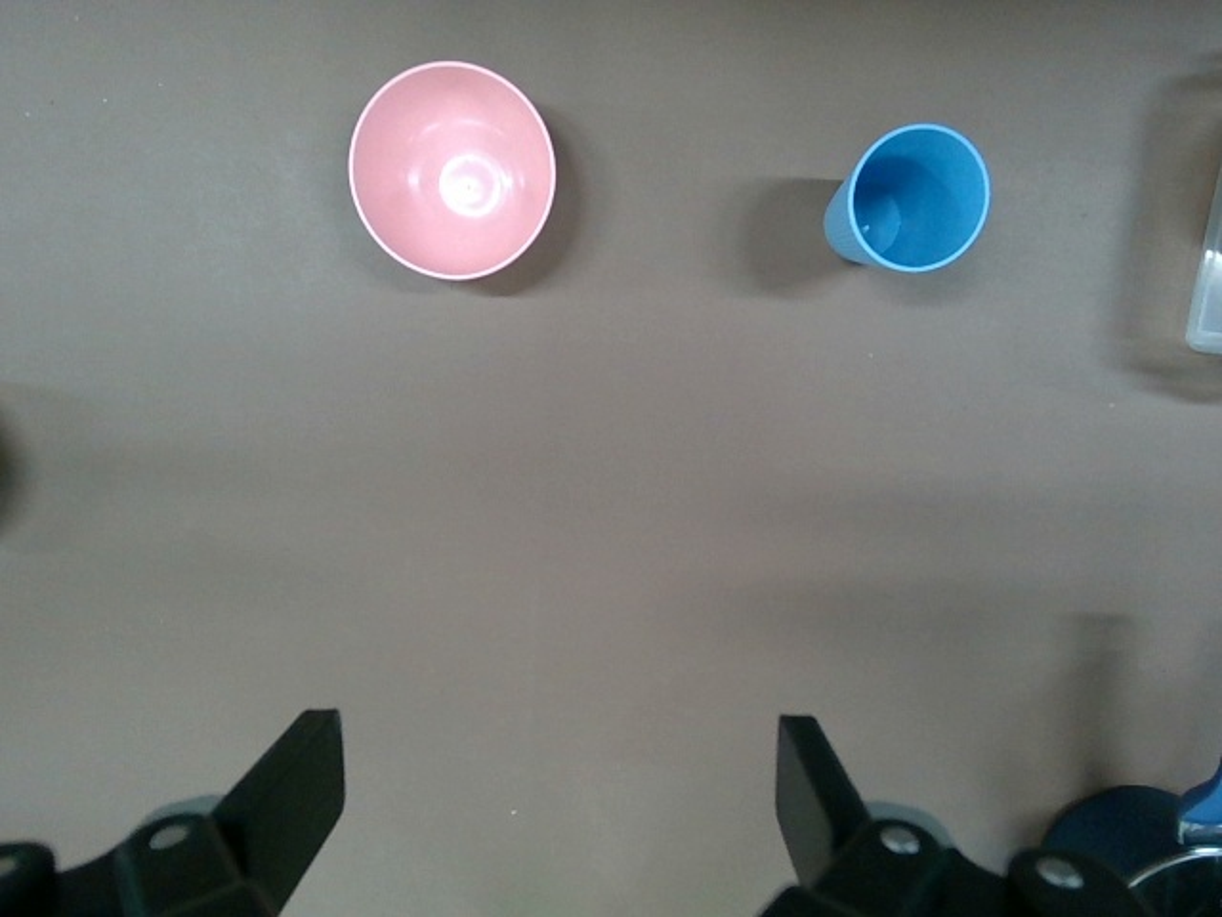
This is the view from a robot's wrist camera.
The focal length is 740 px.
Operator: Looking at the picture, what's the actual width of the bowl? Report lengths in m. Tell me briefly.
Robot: The bowl measures 0.135 m across.
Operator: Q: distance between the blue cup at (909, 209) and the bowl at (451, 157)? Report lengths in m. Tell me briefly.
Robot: As the crow flies, the blue cup at (909, 209) to the bowl at (451, 157) is 0.322 m.
